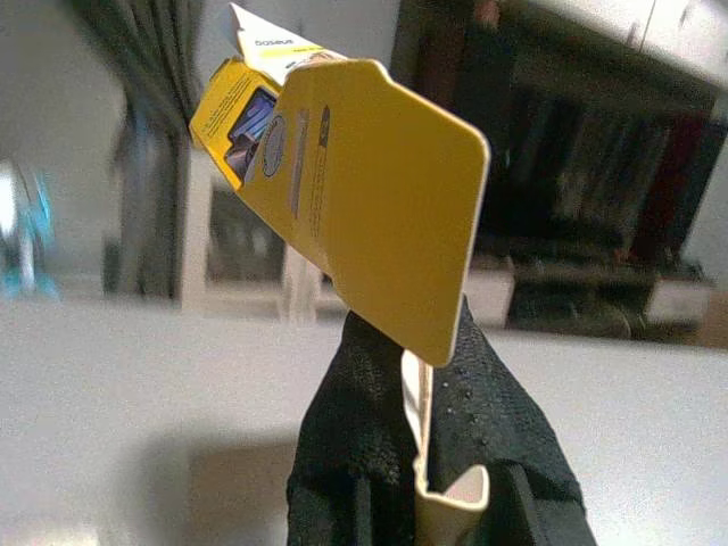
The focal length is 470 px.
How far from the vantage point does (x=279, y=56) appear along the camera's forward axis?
17.5 centimetres

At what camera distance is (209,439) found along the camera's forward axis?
0.369m

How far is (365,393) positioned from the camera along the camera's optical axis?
0.202ft

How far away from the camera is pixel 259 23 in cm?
18.3

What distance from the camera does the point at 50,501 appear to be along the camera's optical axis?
0.939ft

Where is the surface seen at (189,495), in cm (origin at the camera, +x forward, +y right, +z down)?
(30.7, -11.8, 15.0)

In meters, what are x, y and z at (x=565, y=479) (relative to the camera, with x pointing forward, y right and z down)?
(0.058, 0.025, 0.026)

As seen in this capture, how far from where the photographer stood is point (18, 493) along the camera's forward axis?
11.36 inches

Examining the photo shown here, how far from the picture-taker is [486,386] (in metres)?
0.063

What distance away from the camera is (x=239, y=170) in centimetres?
16.4

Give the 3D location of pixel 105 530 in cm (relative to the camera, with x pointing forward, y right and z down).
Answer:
(27.0, -15.4, 15.3)

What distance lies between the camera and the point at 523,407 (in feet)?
0.203
